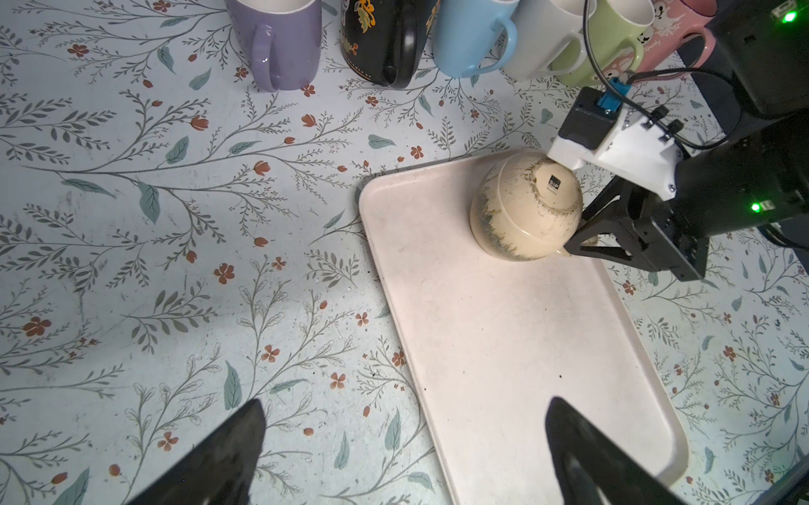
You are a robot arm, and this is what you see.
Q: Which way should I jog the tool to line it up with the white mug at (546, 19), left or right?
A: The side of the gripper that the white mug at (546, 19) is on is the right.
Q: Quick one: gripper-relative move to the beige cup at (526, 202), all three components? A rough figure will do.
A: The arm brings its fingertips to the beige cup at (526, 202) by translating the gripper 11 centimetres right, 1 centimetre up and 19 centimetres forward.
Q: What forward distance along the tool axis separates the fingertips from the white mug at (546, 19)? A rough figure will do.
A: The approach depth from the fingertips to the white mug at (546, 19) is about 35 centimetres.
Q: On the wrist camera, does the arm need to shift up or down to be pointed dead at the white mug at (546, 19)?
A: For the fingers to point right at the white mug at (546, 19), the wrist-cam view says move up.
